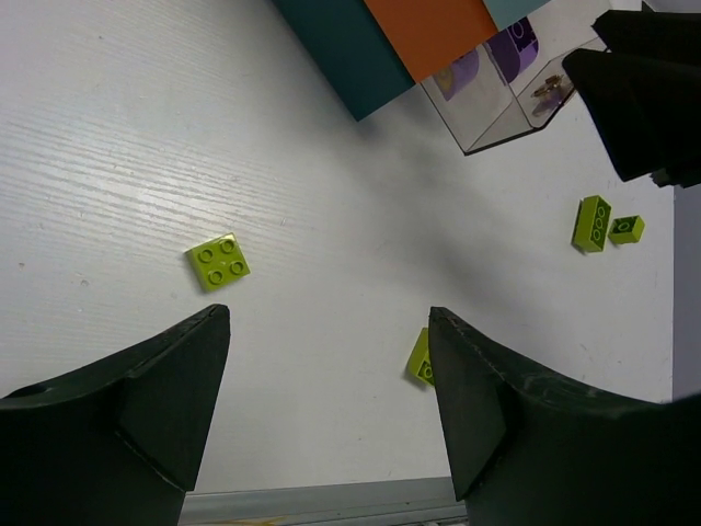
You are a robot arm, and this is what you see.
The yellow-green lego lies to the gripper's left.
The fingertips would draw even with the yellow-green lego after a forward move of 10.7 centimeters.
